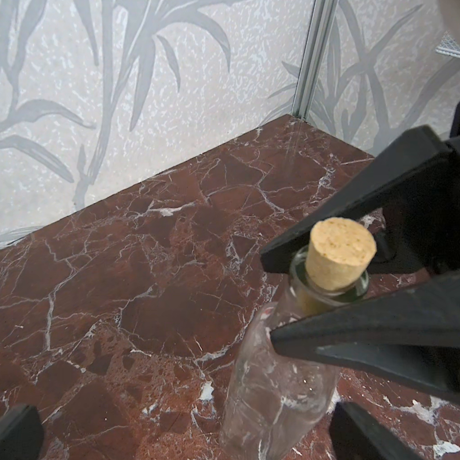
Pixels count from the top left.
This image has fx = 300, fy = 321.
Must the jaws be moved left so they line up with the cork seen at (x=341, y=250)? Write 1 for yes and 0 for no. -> 0
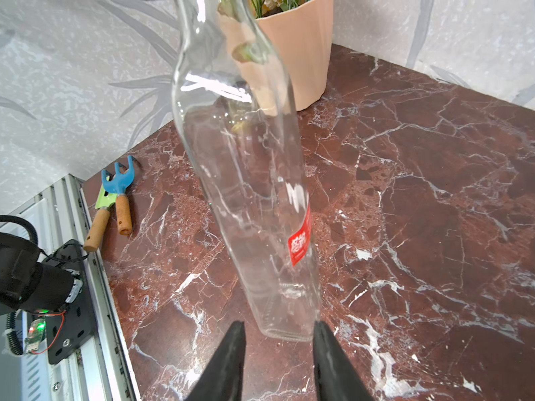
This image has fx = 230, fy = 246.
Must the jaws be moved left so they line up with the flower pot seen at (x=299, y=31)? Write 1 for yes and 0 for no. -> 0
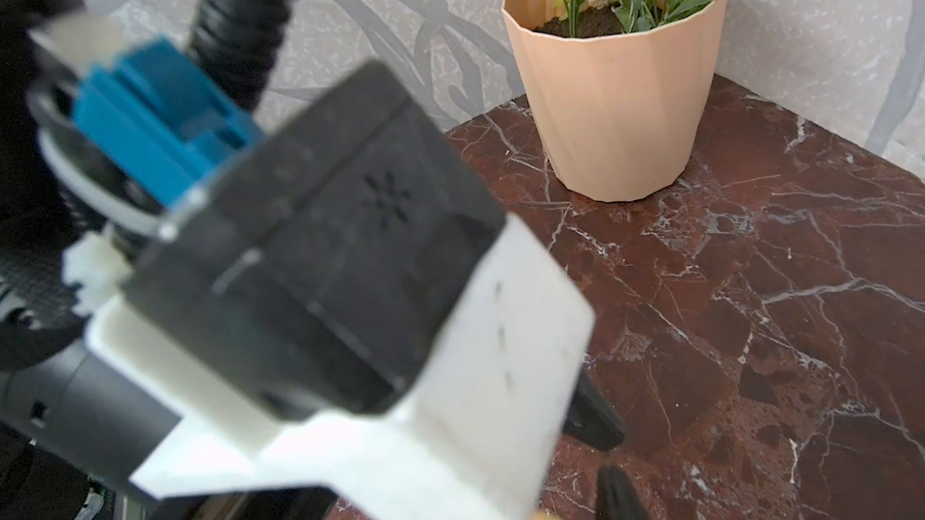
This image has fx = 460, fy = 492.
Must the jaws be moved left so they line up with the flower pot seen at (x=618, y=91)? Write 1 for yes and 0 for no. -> 0
